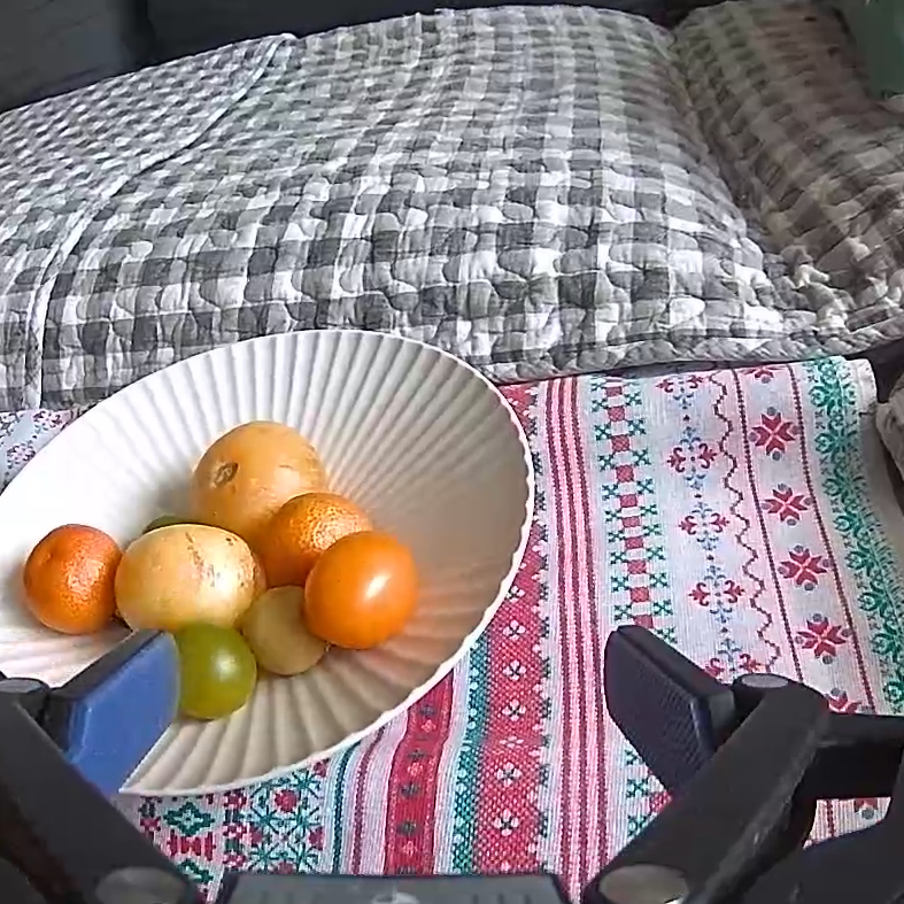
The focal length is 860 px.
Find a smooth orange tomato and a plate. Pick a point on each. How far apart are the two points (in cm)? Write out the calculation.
Smooth orange tomato: at (362, 586), depth ≈ 23.7 cm
Plate: at (412, 435), depth ≈ 31.5 cm
Difference across the image ≈ 4.5 cm
Depth difference = 31.5 - 23.7 = 7.8 cm
Straight-line distance = √(difference across the image² + depth difference²) = √(4.5² + 7.8²) = 9.0 cm
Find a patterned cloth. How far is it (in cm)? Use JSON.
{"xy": [726, 514], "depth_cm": 28.1}
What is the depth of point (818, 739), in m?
0.078
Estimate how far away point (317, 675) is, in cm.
25.1
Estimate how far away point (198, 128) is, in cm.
58.9
